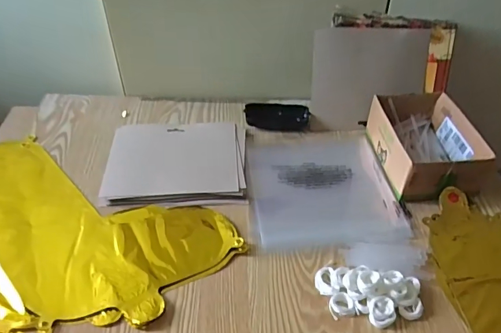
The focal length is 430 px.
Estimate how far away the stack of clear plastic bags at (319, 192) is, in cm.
64.7
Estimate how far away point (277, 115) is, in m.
0.726
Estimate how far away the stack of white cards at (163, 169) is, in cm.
64.4
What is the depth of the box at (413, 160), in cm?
66.0
